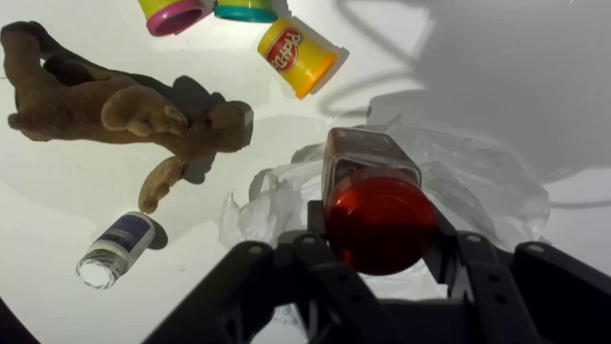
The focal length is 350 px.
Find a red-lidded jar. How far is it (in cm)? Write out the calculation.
Position in the image: (378, 208)
Endpoints: (324, 204), (425, 195)
Size in pixels = sqrt((425 - 324)^2 + (204 - 195)^2) = 101 px
Actual size ≈ 4.0 cm
Depth = focal length * actual size / size in pixels = 350 * 4.0 / 101 = 13.9 cm
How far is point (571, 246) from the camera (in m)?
0.39
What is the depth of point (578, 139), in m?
0.34
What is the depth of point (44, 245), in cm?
45.9
